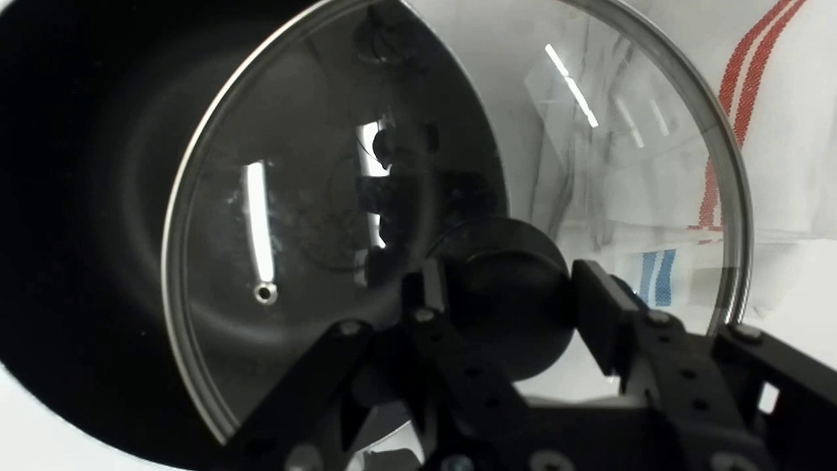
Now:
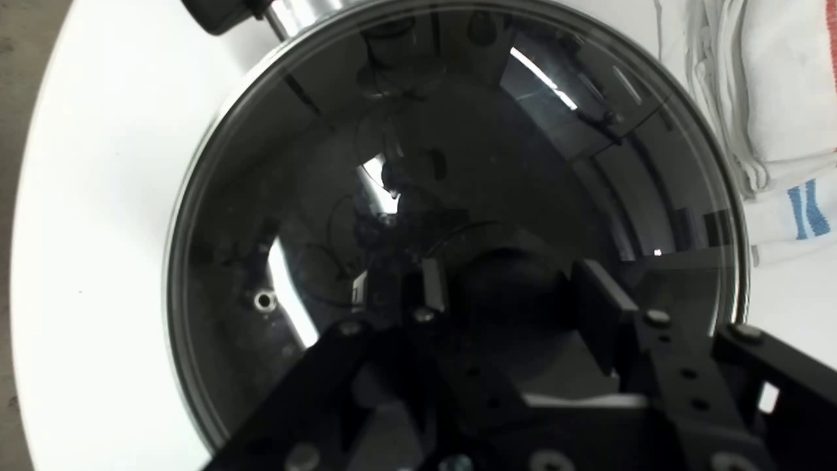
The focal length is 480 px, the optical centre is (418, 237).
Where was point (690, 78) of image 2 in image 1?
[571, 110]
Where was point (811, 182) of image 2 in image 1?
[669, 252]
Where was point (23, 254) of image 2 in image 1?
out of view
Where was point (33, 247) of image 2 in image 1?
out of view
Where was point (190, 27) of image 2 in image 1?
out of view
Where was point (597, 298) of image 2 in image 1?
on the gripper
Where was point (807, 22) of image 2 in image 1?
hidden
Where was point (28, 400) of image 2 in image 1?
out of view
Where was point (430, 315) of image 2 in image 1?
on the gripper
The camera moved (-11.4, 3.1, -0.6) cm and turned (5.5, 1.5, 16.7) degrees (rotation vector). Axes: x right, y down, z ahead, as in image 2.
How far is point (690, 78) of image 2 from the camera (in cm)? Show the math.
Match in image 1: (571, 110)
Lens distortion: small
Without the rotation = (571, 110) rotated by (-5.5, -1.5, -16.7) degrees = (519, 123)
Parallax in x = 519 - 690 = -171 px
Pixels from centre = 519 - 418 = 101 px
Depth = (focal length * move right - pixels from centre * move ahead) / parallax = (480 * (-11.4) - 101 * (-0.6)) / (-171) = (-5472 - (-60.6)) / (-171) = -5411.4 / (-171) = 31.6 cm
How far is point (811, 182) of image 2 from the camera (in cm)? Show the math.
Match in image 1: (669, 252)
Lens distortion: small
Without the rotation = (669, 252) rotated by (-5.5, -1.5, -16.7) degrees = (654, 227)
Parallax in x = 654 - 811 = -157 px
Pixels from centre = 654 - 418 = 236 px
Depth = (focal length * move right - pixels from centre * move ahead) / parallax = (480 * (-11.4) - 236 * (-0.6)) / (-157) = (-5472 - (-141.6)) / (-157) = -5330.4 / (-157) = 34.0 cm
